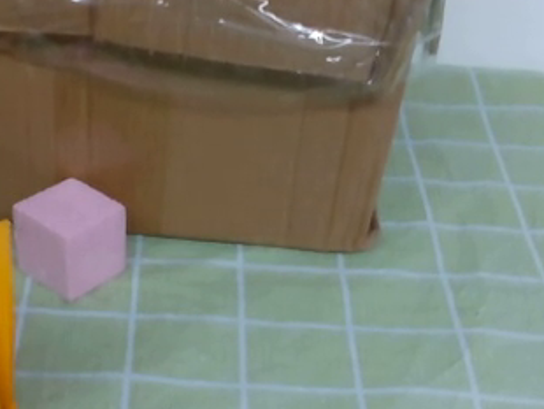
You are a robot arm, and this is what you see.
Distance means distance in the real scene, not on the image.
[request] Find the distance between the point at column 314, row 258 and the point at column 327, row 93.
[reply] 9 cm
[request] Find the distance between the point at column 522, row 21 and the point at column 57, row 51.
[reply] 35 cm
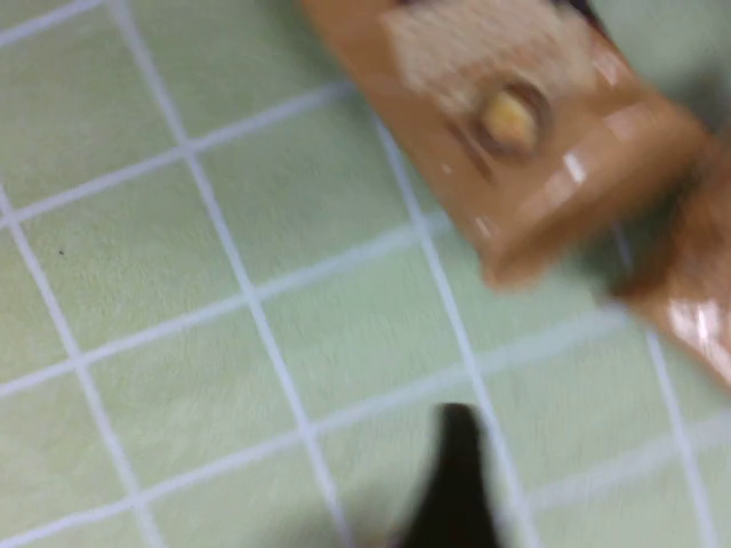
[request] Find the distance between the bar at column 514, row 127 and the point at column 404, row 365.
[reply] 6 cm
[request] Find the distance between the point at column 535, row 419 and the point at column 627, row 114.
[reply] 8 cm
